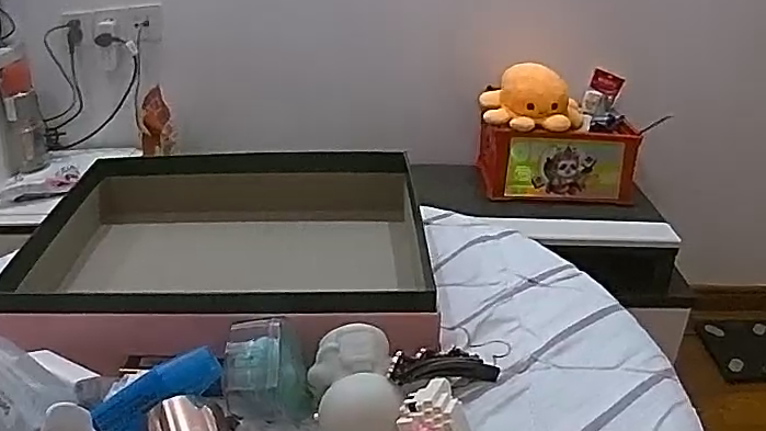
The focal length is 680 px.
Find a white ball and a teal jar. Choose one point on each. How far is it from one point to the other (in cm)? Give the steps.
White ball: pixel (363, 416), depth: about 34.1 cm
Teal jar: pixel (264, 372), depth: about 34.4 cm
Gap in the image plane: about 5.5 cm
Depth gap = 34.4 - 34.1 = 0.3 cm
Total distance = sqrt(gap in the image plane^2 + depth gap^2) = sqrt(5.5^2 + 0.3^2) = 5.5 cm
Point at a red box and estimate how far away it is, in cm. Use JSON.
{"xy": [560, 163], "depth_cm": 134.1}
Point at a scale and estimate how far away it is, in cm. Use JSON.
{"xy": [752, 350], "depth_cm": 153.9}
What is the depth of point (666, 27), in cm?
138.3
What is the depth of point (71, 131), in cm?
156.0
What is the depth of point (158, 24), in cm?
144.0
